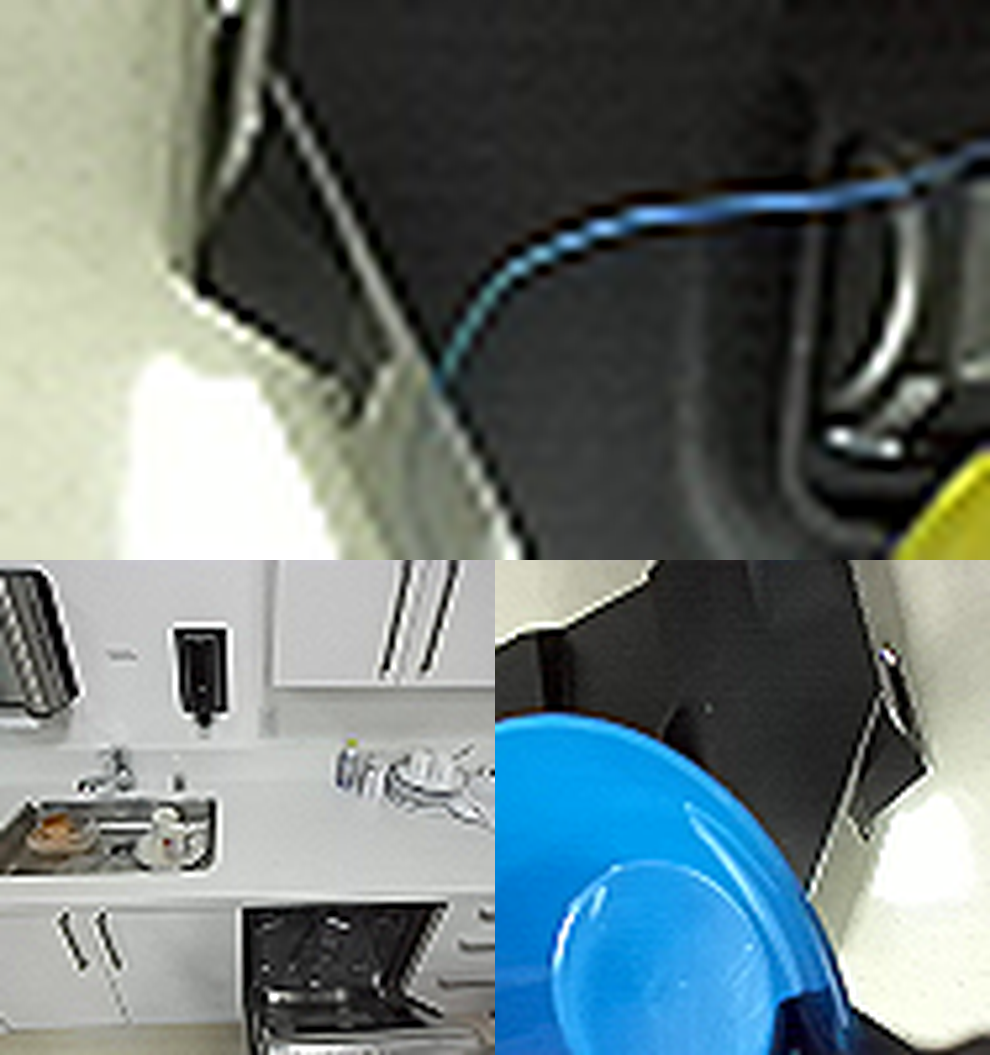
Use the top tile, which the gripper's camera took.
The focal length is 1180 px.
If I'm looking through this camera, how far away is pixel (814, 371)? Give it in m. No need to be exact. 0.47 m
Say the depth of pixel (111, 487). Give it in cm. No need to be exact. 76 cm
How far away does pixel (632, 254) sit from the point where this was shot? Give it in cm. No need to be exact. 49 cm
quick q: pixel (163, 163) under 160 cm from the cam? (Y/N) Y
